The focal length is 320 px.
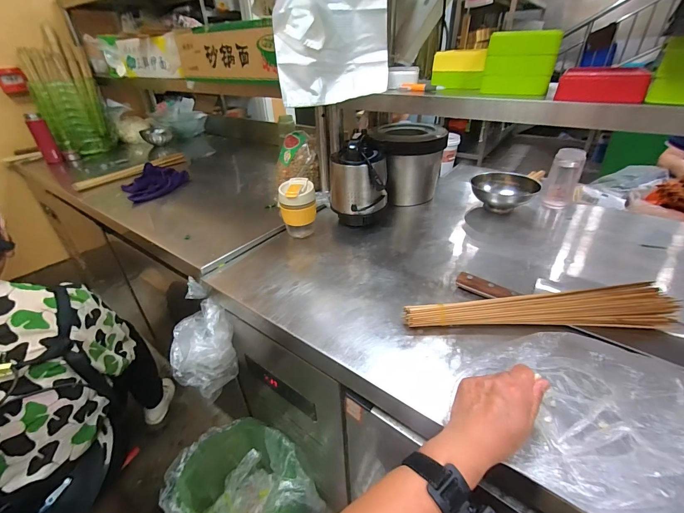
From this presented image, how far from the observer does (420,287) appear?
594 millimetres

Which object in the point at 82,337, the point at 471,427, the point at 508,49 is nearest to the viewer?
the point at 471,427

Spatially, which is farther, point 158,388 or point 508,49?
point 158,388

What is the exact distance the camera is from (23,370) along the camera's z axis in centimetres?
56.1

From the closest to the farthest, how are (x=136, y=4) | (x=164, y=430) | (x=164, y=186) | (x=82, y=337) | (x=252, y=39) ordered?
(x=82, y=337) → (x=252, y=39) → (x=164, y=186) → (x=164, y=430) → (x=136, y=4)

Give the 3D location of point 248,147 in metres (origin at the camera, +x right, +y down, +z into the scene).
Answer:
(-0.587, -0.684, 2.022)

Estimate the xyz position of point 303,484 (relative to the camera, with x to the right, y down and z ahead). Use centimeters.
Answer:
(-8.8, 51.6, 72.7)

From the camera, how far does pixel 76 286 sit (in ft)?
2.28

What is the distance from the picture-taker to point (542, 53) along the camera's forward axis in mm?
568

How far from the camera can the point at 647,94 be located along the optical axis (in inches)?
18.95

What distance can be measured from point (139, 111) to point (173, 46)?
3.735 feet

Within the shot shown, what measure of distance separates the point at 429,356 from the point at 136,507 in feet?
3.76

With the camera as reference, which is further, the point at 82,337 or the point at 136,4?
the point at 136,4

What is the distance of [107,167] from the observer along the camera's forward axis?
134.2 centimetres

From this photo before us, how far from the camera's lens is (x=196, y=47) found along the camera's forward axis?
3.142 feet

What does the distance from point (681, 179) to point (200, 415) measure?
1906 millimetres

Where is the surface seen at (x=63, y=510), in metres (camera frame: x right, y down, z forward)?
(-0.548, 0.499, 0.632)

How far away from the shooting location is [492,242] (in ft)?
2.52

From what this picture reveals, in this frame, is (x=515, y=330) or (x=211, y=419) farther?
(x=211, y=419)

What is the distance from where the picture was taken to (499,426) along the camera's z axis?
0.33 meters

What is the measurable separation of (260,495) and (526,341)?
32.90 inches

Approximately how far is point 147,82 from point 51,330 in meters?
1.78

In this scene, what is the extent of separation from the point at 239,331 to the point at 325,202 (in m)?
0.43
